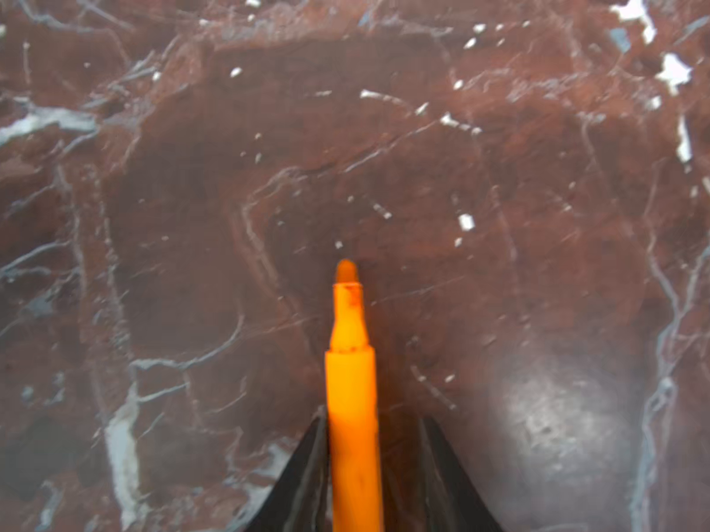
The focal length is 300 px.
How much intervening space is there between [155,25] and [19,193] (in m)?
0.079

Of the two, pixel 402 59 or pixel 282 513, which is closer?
pixel 282 513

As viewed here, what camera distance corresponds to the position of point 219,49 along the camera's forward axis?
11.4cm

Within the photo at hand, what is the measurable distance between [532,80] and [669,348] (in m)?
0.093

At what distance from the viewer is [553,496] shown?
9.1 cm

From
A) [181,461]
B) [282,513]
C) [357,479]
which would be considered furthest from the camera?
[181,461]

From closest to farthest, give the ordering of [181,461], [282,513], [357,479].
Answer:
[282,513]
[357,479]
[181,461]

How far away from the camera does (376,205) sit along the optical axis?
0.103m

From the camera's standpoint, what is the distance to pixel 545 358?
0.093 meters

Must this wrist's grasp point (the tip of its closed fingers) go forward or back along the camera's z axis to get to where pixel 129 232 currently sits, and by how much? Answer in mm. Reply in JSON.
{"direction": "forward", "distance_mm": 20}

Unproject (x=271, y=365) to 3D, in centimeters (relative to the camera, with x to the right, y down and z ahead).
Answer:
(-2.8, 3.2, 10.4)

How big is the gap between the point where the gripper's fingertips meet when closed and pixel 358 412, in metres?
0.014

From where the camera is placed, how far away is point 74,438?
11.2cm

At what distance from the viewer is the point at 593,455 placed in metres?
0.090

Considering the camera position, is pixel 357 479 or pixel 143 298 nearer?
pixel 357 479

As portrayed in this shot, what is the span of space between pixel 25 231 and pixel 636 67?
224 millimetres

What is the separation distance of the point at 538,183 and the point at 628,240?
0.033 m

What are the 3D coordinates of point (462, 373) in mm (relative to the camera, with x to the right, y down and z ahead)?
(35, 33, 96)

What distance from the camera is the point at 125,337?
0.112 meters

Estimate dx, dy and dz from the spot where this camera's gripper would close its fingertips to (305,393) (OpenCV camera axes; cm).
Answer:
(-2.1, -1.0, 0.8)

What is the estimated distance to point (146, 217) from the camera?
0.114m

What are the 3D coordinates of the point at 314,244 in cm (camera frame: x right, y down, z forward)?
(-1.4, -0.7, 10.5)

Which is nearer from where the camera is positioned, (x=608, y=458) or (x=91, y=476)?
(x=608, y=458)

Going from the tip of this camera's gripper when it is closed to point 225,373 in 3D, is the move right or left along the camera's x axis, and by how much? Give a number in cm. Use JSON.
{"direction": "left", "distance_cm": 5.0}

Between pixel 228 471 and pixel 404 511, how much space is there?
60mm

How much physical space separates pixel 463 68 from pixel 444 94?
0.011 meters

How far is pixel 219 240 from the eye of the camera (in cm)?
11.0
